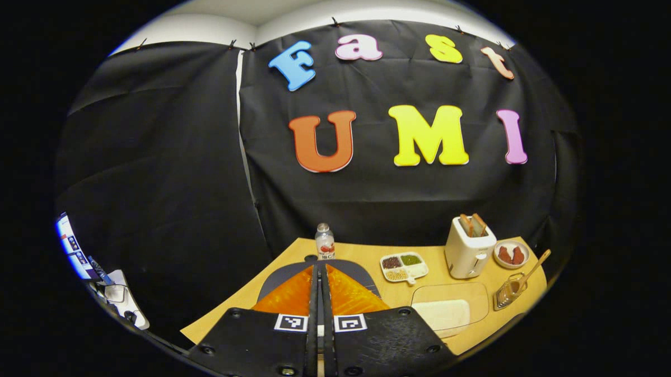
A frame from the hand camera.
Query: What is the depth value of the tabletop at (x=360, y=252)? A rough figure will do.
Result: 24 inches
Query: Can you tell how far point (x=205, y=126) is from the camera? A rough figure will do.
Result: 24 inches
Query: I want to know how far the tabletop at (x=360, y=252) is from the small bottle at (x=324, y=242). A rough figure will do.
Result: 7 inches
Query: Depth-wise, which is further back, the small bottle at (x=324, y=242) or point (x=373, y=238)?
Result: point (x=373, y=238)
